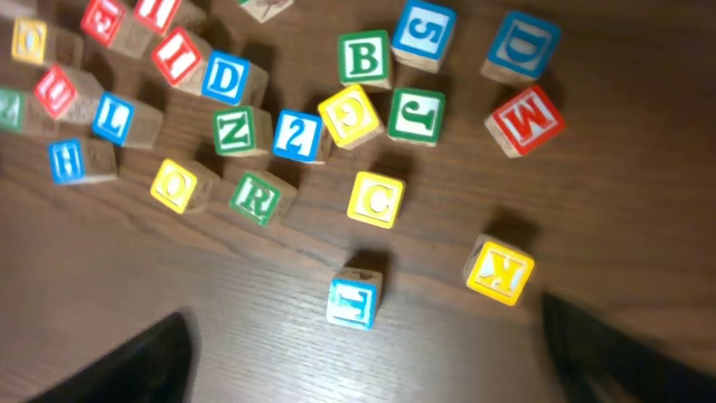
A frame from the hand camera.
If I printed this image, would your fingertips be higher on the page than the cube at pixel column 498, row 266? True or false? False.
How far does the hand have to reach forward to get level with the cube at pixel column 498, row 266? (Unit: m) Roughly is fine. 0.11
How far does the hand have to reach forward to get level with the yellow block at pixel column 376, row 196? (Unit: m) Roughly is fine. 0.13
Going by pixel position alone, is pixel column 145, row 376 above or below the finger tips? Below.
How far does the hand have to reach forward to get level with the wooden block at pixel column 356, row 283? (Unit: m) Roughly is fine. 0.12
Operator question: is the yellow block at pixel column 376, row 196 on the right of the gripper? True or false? True.
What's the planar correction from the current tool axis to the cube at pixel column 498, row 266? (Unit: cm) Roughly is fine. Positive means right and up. 8, -5
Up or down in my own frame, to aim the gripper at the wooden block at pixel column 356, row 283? down
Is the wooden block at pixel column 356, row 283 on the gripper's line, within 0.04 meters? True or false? False.
